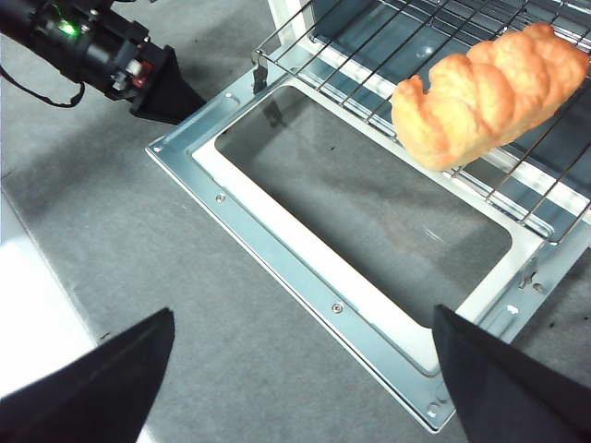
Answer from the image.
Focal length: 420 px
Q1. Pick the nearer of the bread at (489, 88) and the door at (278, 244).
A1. bread

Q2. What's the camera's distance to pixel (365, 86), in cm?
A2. 35.1

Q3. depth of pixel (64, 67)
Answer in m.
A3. 0.322

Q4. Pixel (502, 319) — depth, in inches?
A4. 10.6

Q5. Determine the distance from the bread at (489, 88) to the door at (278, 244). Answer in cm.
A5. 17.0

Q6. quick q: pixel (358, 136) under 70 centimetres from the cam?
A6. yes

